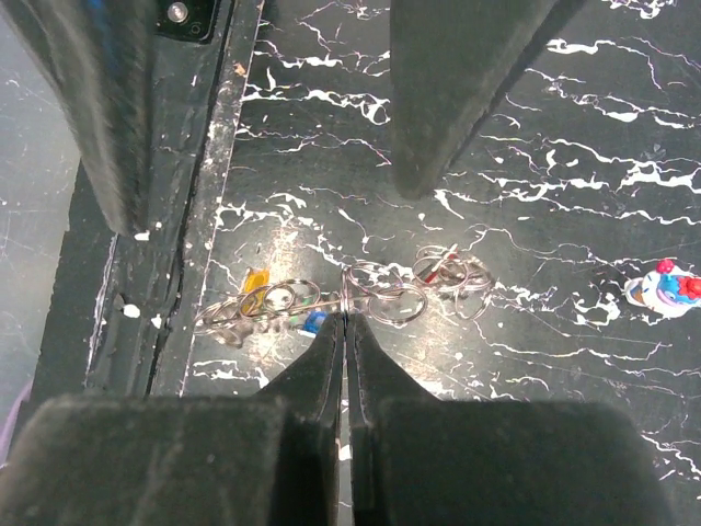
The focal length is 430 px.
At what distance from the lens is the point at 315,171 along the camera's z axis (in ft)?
1.372

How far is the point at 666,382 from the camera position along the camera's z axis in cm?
39.2

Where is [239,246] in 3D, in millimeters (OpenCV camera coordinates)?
(-110, -21, 422)

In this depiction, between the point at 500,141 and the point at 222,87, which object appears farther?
the point at 222,87

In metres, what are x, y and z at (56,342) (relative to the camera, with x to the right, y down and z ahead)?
(-0.301, 0.076, 0.433)

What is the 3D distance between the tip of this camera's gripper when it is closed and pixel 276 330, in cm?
28.1

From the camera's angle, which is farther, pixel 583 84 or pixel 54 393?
pixel 54 393

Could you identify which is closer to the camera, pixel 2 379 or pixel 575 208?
pixel 575 208

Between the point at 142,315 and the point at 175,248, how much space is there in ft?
0.247

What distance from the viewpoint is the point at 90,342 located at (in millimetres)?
430

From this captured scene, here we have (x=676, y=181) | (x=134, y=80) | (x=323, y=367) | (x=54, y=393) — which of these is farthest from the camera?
(x=54, y=393)

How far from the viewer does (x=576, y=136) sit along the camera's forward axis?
40.2 centimetres

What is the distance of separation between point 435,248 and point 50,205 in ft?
1.288

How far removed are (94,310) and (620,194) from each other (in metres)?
0.524

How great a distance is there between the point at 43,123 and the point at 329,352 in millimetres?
489

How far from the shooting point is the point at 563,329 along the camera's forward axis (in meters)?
0.399

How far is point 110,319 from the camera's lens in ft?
1.416

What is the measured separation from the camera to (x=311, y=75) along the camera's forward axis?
0.421m

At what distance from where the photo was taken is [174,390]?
1.402 feet

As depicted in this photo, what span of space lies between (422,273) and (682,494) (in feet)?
1.019

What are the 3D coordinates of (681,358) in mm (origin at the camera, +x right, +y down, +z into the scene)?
(305, 84, 391)

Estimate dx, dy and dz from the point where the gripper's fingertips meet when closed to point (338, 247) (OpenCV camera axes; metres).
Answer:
(-0.010, -0.039, 0.266)

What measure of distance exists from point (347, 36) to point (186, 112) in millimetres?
178

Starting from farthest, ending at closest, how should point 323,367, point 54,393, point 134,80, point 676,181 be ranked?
point 54,393, point 676,181, point 323,367, point 134,80

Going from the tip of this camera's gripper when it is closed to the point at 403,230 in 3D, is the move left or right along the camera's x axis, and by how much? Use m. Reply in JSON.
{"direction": "right", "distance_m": 0.052}

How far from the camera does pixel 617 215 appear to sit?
0.398m

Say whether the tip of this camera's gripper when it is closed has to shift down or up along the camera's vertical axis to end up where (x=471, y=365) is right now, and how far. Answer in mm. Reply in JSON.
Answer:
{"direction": "down", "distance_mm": 73}
